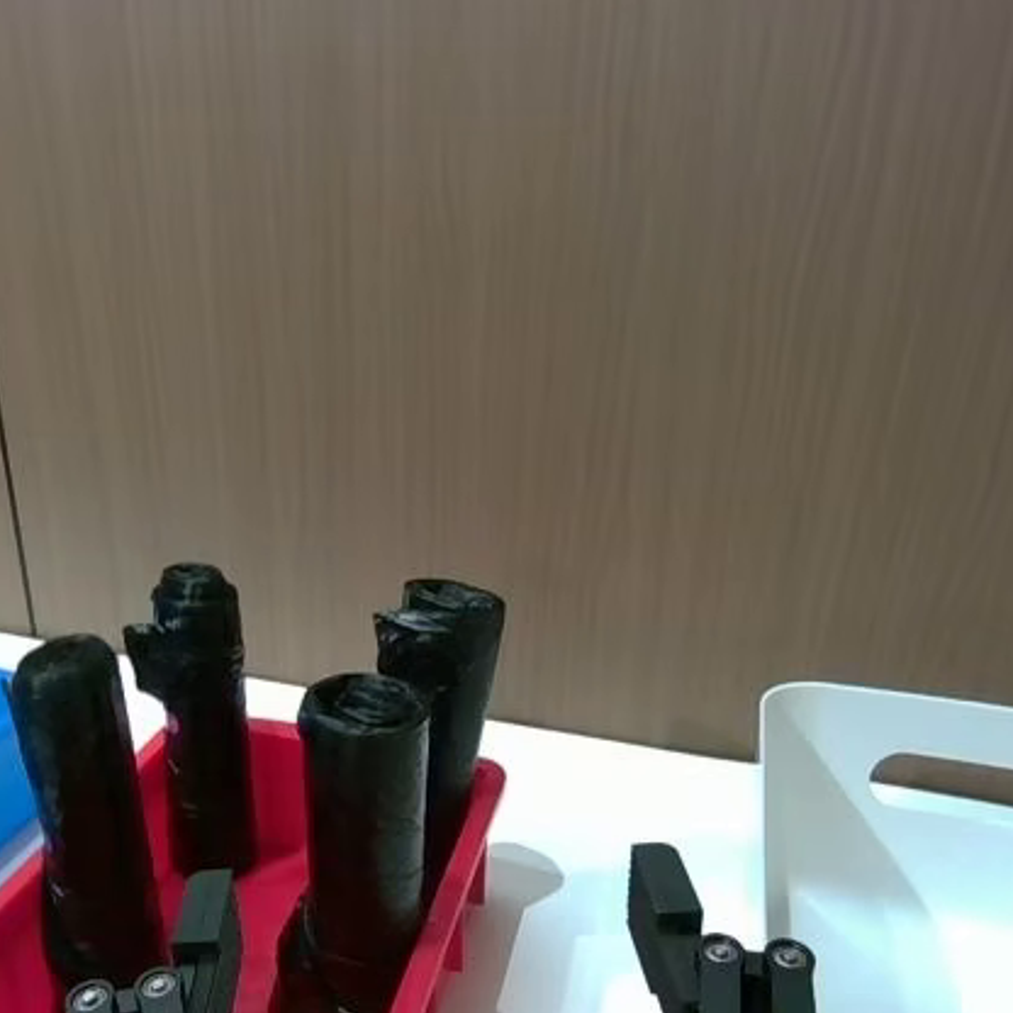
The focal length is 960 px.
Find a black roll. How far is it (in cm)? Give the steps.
Position in the image: (66, 700)
Endpoints: (40, 819), (139, 805)
Apparent span = √((139 - 40)² + (819 - 805)²) = 100 px
Actual span ≈ 3.7 cm
Distance from the camera = focal length × actual span / apparent span = 960 × 3.7 / 100 = 35.5 cm
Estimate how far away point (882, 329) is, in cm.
49.0
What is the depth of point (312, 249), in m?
0.571
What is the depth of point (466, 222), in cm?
53.7
